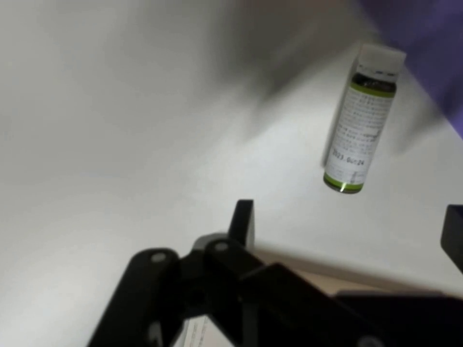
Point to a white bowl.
I can't spot any white bowl.
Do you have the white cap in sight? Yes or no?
yes
